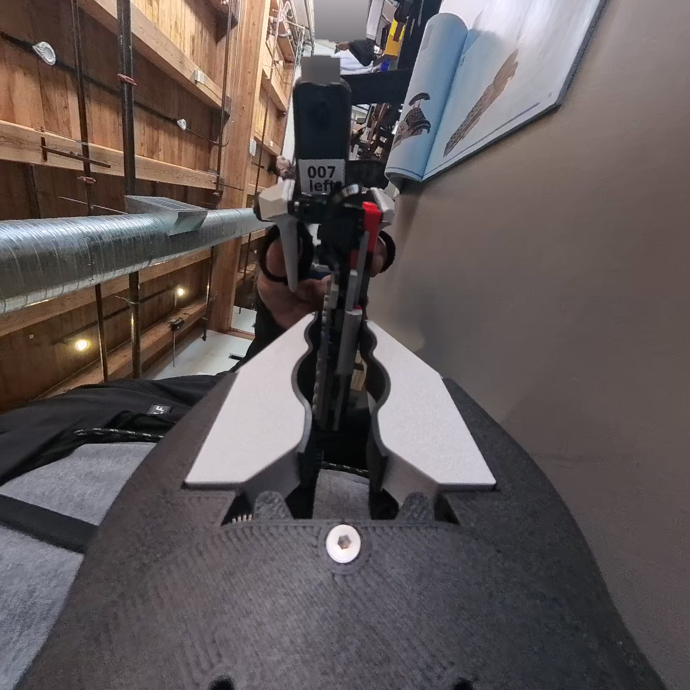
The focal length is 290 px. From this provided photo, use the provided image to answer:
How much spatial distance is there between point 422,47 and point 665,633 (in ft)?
1.32

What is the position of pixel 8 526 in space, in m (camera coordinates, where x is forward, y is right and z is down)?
(0.173, -0.201, 0.108)

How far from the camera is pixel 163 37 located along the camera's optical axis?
308.8 cm

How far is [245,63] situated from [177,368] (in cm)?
510.7

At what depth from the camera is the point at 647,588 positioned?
6.1 centimetres

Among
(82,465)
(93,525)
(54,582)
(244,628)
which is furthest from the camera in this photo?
(82,465)

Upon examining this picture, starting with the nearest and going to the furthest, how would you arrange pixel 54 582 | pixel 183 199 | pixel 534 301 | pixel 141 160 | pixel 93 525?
1. pixel 534 301
2. pixel 54 582
3. pixel 93 525
4. pixel 141 160
5. pixel 183 199

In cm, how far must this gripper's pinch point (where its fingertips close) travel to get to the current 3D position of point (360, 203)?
5.6

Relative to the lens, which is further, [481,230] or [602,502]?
[481,230]

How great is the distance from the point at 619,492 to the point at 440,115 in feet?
1.11

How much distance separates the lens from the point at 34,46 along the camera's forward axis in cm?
207.5

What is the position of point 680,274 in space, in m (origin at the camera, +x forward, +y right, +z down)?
(0.068, 0.079, -0.017)

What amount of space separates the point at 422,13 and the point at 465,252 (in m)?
1.20

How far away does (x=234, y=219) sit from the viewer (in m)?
4.64

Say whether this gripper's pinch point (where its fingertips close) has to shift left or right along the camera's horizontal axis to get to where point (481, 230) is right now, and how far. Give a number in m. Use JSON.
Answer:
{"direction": "right", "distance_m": 0.079}

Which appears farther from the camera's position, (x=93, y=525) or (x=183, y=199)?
(x=183, y=199)

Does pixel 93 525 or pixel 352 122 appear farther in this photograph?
pixel 352 122

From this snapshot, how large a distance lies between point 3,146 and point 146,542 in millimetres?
3233

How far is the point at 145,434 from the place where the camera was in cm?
24.7

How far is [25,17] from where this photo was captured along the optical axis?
2.12 metres

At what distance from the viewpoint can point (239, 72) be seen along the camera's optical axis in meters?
4.70

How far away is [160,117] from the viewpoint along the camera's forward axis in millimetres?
3779

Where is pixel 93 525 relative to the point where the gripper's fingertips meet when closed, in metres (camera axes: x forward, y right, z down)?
(0.022, -0.151, 0.124)

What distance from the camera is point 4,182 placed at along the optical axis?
2.29 metres

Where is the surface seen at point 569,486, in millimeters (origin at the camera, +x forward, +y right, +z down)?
(82, 64, 40)

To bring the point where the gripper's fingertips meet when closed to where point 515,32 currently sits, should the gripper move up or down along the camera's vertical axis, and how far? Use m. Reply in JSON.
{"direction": "up", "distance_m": 0.175}

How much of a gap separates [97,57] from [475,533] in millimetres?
4504
